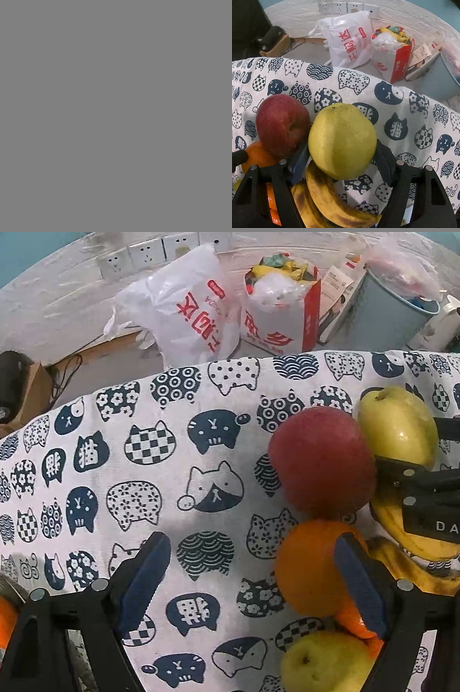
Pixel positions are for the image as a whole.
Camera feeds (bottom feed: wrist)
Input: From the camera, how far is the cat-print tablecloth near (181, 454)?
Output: About 182 millimetres.
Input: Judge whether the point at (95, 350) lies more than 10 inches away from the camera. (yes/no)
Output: Yes
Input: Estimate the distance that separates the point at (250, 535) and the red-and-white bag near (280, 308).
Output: My estimate is 441 millimetres.
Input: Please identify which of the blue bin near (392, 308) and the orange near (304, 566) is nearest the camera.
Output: The orange.
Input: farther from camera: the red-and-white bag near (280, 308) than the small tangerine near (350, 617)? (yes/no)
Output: Yes
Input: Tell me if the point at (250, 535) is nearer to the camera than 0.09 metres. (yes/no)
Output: No
